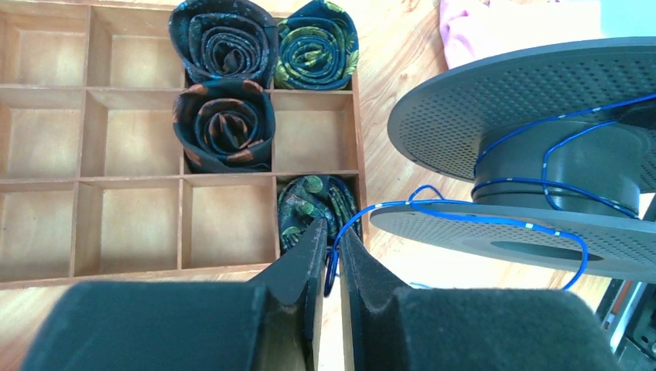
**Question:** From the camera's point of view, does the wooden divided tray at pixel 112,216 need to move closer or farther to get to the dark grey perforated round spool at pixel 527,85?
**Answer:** closer

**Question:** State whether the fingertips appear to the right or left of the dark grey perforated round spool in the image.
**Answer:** left

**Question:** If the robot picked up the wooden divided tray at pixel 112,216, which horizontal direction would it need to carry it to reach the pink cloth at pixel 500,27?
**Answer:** right

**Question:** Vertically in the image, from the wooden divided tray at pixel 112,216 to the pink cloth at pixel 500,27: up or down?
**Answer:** up

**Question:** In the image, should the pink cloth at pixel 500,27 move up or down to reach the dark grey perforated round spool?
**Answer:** down

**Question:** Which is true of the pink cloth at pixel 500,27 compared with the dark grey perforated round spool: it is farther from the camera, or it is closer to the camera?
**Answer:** farther

